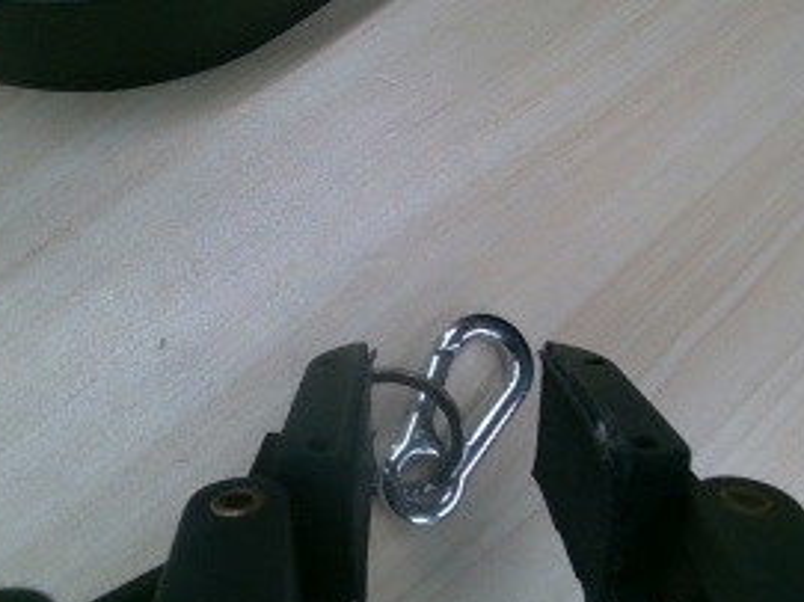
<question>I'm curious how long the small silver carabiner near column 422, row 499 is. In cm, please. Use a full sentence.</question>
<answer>The maximum extent of the small silver carabiner near column 422, row 499 is roughly 4.8 cm.</answer>
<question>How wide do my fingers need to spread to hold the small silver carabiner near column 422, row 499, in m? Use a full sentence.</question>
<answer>The true width of the small silver carabiner near column 422, row 499 is 0.020 m.</answer>
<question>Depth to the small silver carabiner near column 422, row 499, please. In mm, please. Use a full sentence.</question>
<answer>The depth of the small silver carabiner near column 422, row 499 is 138 mm.</answer>
